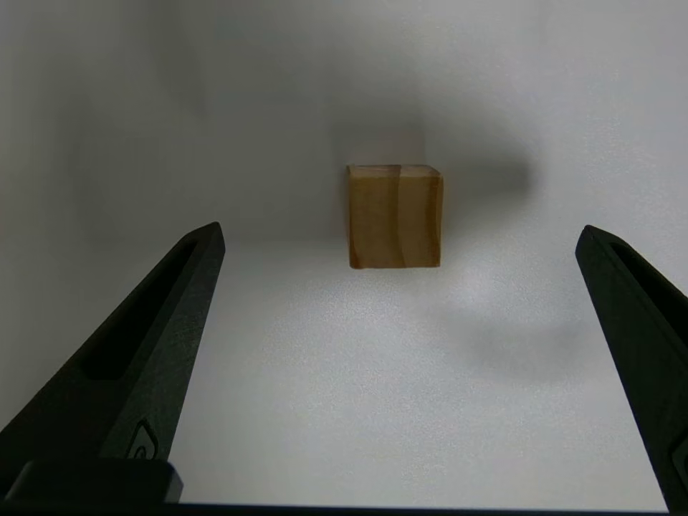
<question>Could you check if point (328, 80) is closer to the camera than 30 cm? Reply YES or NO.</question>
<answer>YES</answer>
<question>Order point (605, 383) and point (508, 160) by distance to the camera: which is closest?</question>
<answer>point (508, 160)</answer>
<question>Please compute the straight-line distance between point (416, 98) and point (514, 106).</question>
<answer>about 3.1 cm</answer>
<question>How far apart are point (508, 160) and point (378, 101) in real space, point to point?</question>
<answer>about 4.6 cm</answer>
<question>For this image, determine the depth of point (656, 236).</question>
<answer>about 15.9 cm</answer>
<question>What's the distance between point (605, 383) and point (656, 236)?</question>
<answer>about 5.9 cm</answer>
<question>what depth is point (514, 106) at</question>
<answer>about 14.4 cm</answer>
